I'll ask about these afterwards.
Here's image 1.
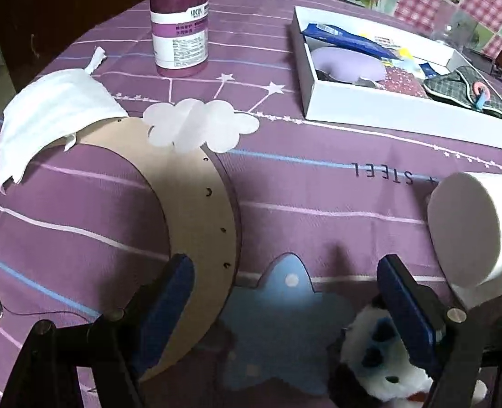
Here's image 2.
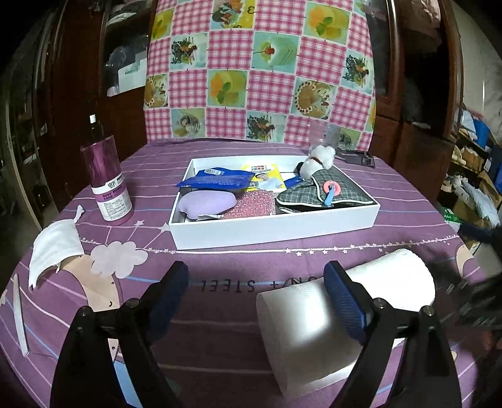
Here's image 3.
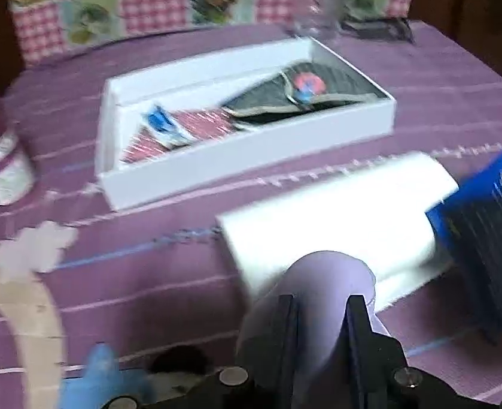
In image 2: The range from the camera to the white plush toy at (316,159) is 332 mm.
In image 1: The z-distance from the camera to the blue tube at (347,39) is 225 mm.
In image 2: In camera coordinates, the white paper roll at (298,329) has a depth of 85 mm.
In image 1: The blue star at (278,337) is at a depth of 130 mm.
